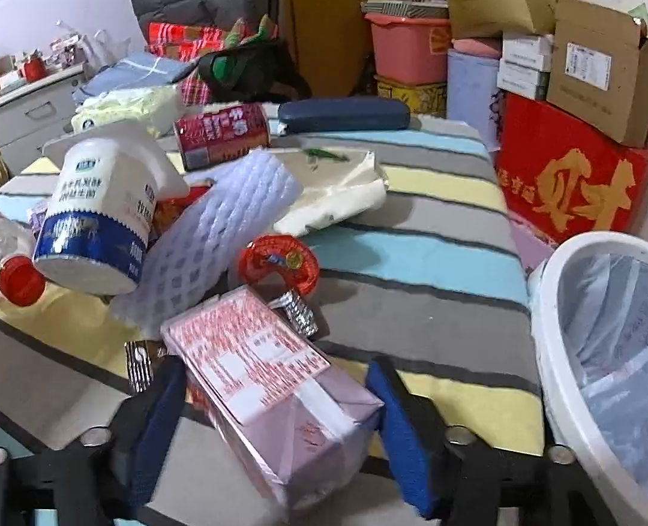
Give me the range from the camera to the surface at 500,345. Report lengths in mm. Answer: 167 mm.
Taking depth into account, what's the distance between the pink carton @ 276,403 and the surface at 144,371? Report lengths in mm. Answer: approx 89 mm
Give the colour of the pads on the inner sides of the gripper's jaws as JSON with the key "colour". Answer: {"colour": "blue"}
Depth reading at the pink carton @ 276,403? Report lengths in mm. Answer: Roughly 94 mm from the viewpoint.
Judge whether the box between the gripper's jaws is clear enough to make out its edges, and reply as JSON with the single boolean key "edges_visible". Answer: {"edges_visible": true}
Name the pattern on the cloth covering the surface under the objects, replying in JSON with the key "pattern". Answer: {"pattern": "stripes"}
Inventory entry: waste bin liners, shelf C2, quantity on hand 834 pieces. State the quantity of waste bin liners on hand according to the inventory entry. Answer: 834 pieces
